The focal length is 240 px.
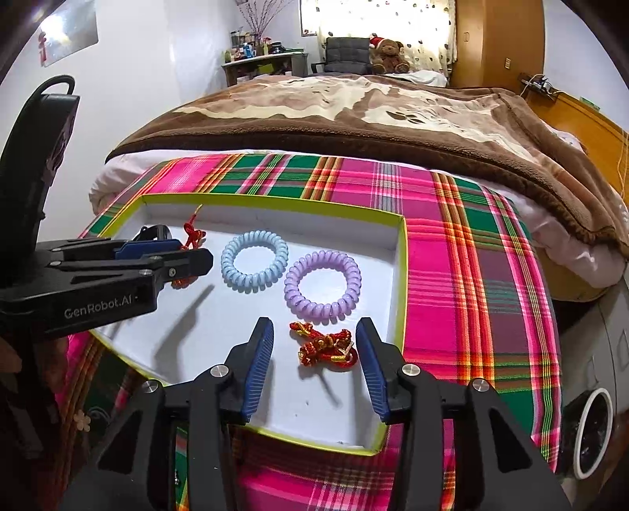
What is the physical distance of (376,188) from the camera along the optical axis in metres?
0.237

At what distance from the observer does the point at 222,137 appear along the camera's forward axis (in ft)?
1.440

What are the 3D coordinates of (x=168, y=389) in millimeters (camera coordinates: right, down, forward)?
(-52, 45, 67)

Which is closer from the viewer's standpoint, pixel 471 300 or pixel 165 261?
pixel 165 261

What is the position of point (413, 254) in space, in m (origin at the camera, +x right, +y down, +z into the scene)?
(0.079, -0.008, 0.178)

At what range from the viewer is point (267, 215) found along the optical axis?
19.3 centimetres

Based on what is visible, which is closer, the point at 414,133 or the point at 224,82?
the point at 414,133

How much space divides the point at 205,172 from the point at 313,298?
24.8cm

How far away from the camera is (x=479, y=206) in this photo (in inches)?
8.34

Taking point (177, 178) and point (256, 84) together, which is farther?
point (256, 84)

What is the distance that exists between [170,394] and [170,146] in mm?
614

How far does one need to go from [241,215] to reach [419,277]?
15.3cm

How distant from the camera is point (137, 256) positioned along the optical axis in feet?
0.459

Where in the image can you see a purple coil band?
[322,287]

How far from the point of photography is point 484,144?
47.2cm

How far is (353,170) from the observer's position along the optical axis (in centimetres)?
26.2

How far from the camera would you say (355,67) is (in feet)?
5.231

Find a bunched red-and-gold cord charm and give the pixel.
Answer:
[326,348]

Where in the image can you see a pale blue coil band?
(254, 261)

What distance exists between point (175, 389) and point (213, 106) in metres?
0.894
